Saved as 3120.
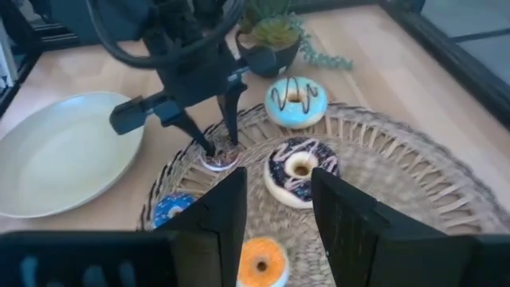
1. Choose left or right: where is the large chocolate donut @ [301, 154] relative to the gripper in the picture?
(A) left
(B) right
(B)
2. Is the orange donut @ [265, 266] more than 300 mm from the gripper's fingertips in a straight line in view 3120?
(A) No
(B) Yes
(A)
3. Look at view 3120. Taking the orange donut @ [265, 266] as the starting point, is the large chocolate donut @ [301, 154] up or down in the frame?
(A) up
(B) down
(A)
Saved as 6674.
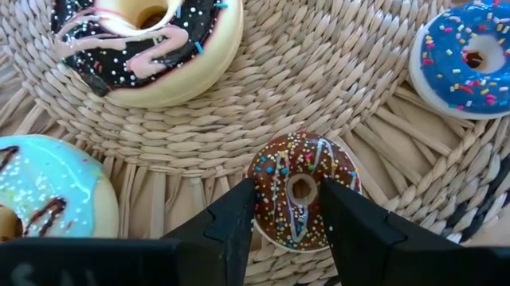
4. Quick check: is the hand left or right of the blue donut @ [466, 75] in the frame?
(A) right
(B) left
(B)
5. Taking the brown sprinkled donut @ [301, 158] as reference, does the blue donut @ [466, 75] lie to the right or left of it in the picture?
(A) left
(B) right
(B)
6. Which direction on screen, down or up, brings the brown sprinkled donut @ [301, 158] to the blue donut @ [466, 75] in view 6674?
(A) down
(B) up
(B)
